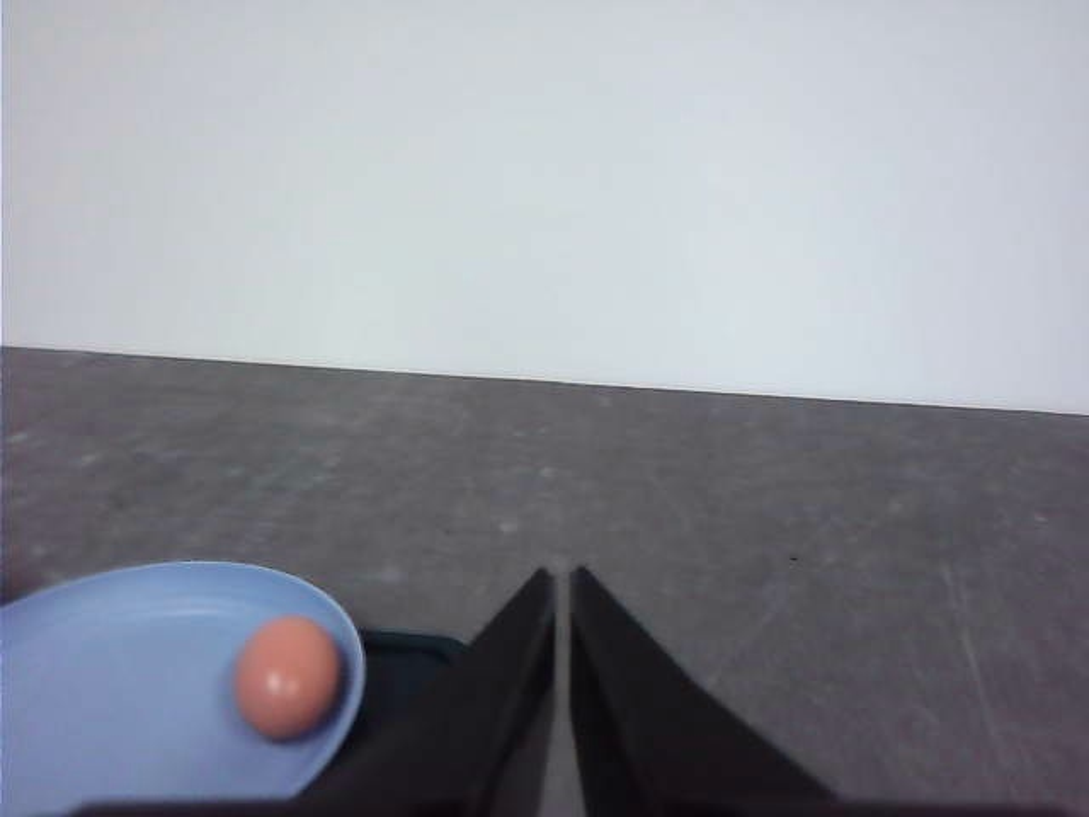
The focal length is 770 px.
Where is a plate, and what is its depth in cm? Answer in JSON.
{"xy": [119, 656], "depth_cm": 37.6}
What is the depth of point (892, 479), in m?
0.604
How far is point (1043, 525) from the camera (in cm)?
54.7
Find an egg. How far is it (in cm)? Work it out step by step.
Position in the image: (290, 662)
Edge pixels: (249, 639), (326, 716)
Span in the image = √((326 − 249)² + (716 − 639)²) = 109 px
Physical span ≈ 4.8 cm
Depth = focal length × physical span ÷ span in the image = 770 × 4.8 ÷ 109 = 33.9 cm
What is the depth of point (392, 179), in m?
0.706
